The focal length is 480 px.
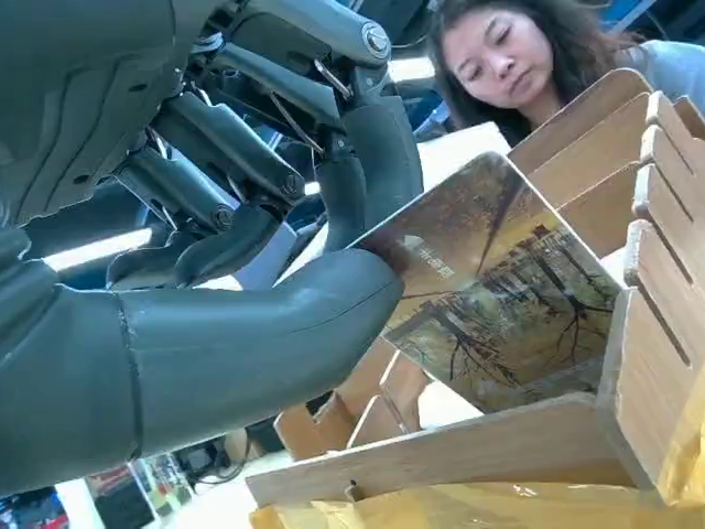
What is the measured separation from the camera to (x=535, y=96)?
2.435ft

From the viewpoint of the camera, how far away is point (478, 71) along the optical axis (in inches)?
28.96

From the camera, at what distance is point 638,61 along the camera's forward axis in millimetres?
671

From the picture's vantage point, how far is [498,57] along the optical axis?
2.330 ft

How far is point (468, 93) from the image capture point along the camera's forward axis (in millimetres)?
783

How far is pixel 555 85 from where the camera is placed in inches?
28.77

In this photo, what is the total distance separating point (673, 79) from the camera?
0.65m

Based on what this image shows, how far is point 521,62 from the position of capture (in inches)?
27.79

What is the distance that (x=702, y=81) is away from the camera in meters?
0.63
